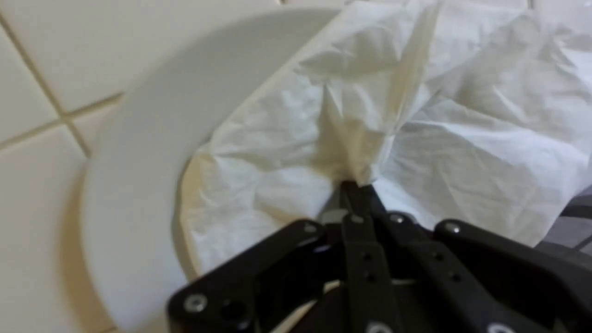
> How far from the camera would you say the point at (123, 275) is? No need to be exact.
17 cm.
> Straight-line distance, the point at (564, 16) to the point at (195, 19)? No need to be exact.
18 cm.
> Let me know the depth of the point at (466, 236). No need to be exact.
11 cm.
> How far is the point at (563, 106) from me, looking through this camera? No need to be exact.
17 cm.
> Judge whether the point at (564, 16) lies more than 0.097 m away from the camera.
Yes.
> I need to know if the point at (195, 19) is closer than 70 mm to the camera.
No.
